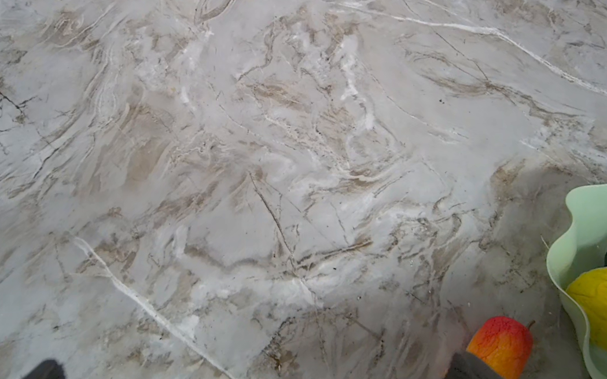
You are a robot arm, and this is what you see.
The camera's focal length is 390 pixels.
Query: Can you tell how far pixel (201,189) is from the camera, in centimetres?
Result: Around 39.0 centimetres.
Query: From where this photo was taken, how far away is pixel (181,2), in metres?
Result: Around 0.495 metres.
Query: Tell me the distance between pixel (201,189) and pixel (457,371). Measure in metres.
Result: Around 0.326 metres.
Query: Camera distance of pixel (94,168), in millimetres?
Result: Around 378 millimetres.
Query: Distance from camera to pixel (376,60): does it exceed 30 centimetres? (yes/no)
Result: Yes.
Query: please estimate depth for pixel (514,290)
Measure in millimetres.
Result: Around 404 millimetres.
